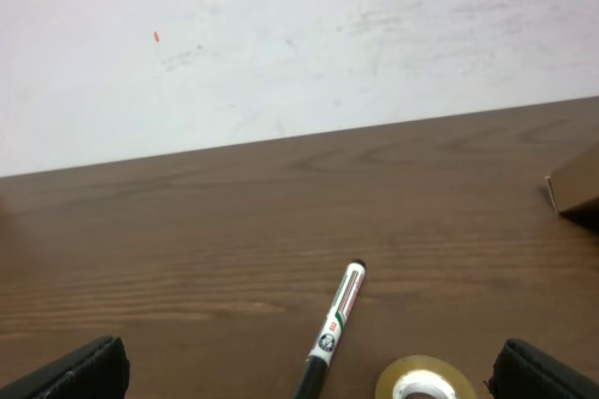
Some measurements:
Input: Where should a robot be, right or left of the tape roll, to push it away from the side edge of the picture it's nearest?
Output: right
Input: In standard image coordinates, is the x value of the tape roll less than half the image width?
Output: no
